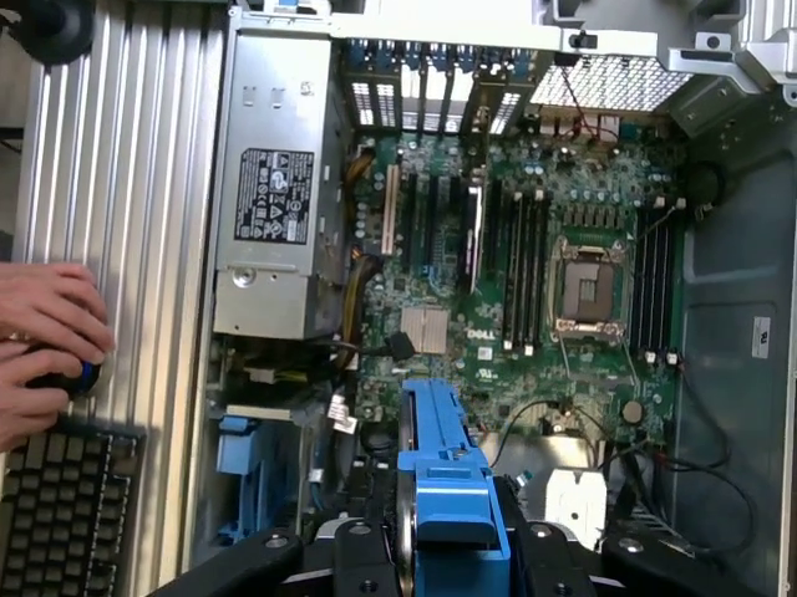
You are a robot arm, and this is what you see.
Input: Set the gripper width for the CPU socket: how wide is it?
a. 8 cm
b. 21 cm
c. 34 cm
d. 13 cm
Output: a
